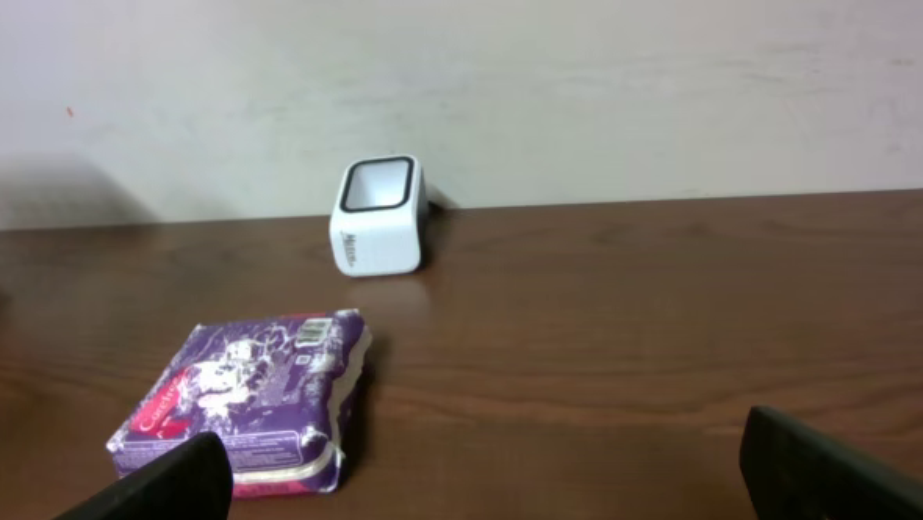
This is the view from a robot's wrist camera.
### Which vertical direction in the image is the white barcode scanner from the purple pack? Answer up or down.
up

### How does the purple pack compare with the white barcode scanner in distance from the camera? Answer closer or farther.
closer

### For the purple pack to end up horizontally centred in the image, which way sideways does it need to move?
right

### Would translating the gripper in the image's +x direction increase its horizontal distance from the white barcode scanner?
Yes

